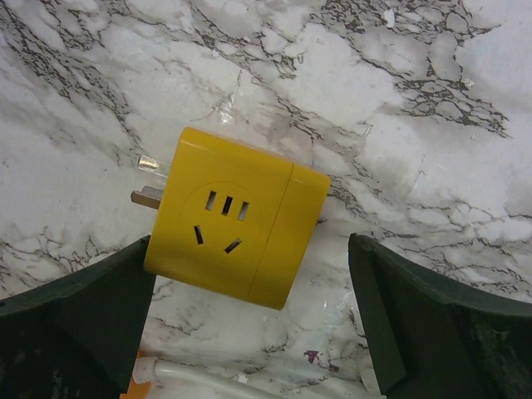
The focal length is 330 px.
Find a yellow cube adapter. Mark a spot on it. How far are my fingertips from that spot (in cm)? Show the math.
Where the fingertips would meet: at (255, 244), depth: about 14.9 cm
Yellow cube adapter: at (241, 207), depth: about 12.4 cm
Forward = object depth - fingertip depth = 12.4 - 14.9 = -2.5 cm
Right of the fingertips: about -0.4 cm
Down from the fingertips: about -1.7 cm
Total distance = sqrt(forward^2 + right^2 + down^2) = sqrt((-2.5)^2 + (-0.4)^2 + (-1.7)^2) = 3.0 cm
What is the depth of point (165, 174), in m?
0.18
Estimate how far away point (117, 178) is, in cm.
17.8
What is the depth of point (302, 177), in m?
0.12
